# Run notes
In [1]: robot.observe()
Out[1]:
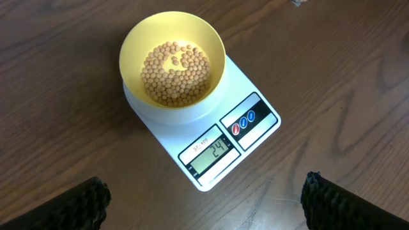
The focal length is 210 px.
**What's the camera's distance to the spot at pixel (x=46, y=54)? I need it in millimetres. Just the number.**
312

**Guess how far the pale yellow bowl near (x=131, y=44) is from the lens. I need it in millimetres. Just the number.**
236

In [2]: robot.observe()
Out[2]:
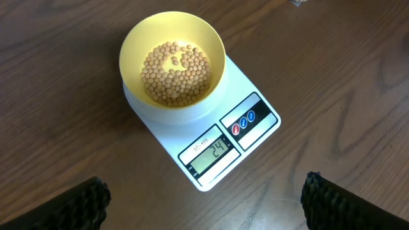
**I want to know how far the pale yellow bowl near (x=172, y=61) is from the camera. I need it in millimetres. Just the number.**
274

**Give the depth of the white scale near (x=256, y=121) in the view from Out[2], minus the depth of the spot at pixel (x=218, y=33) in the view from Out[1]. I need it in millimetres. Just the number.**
-46

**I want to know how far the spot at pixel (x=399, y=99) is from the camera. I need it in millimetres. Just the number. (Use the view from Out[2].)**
331

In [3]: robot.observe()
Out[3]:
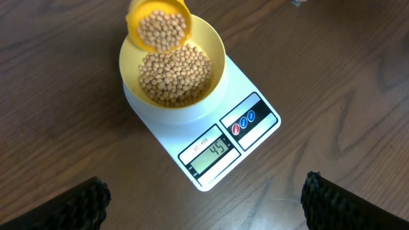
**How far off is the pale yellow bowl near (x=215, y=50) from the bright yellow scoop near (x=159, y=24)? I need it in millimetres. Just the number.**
72

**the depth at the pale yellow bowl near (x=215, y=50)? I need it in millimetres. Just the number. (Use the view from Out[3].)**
253

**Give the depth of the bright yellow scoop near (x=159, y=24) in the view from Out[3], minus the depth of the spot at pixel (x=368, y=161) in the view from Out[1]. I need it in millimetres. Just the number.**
-63

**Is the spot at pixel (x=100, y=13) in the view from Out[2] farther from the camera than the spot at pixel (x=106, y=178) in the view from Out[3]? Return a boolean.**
true

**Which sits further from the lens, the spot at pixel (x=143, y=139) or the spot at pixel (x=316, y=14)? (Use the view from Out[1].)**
spot at pixel (x=316, y=14)

